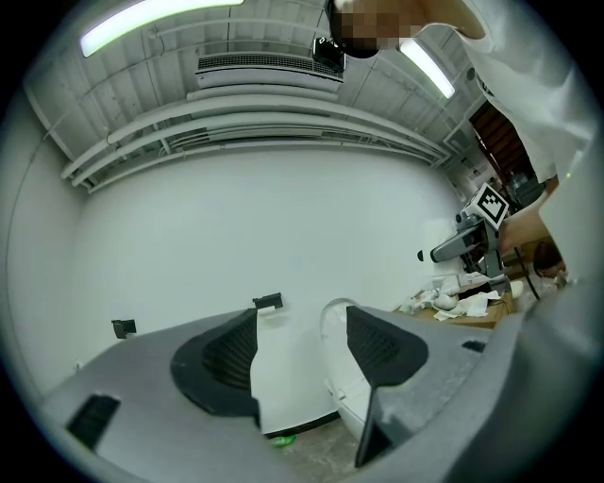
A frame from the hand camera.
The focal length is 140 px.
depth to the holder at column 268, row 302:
86.7 cm
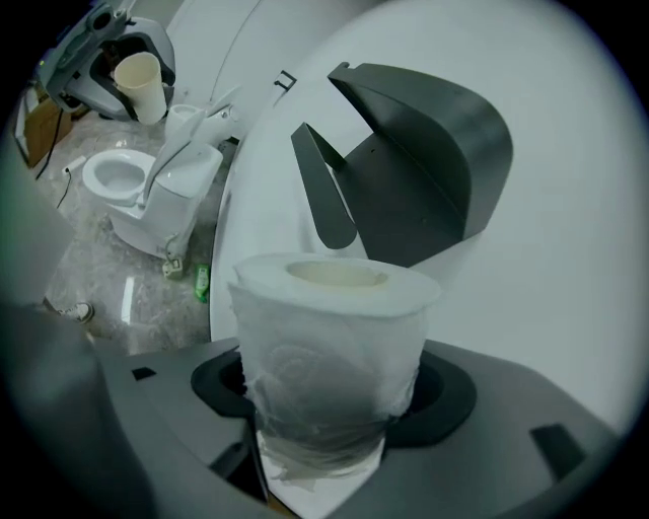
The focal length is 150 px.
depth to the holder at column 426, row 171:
11.7 cm
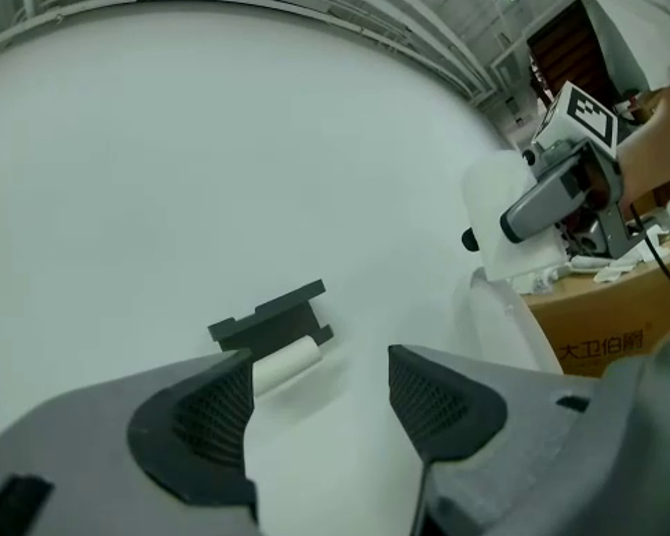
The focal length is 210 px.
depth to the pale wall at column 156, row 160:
29.7 cm
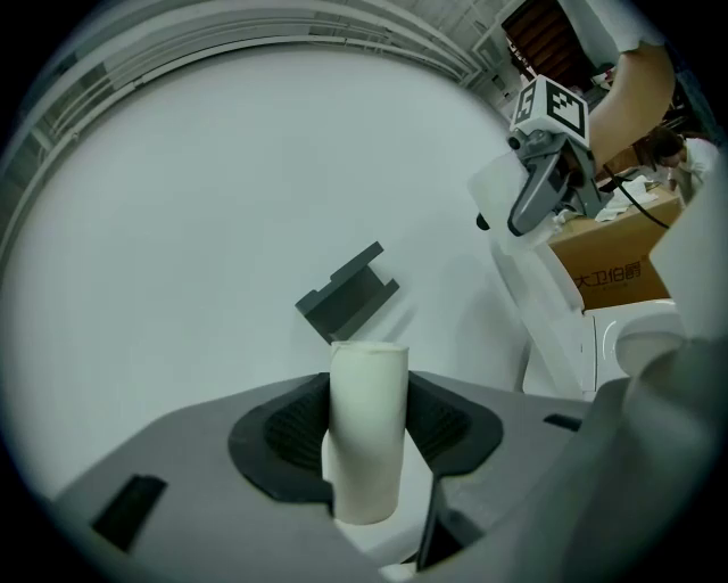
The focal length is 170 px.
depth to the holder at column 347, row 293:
34.8 cm
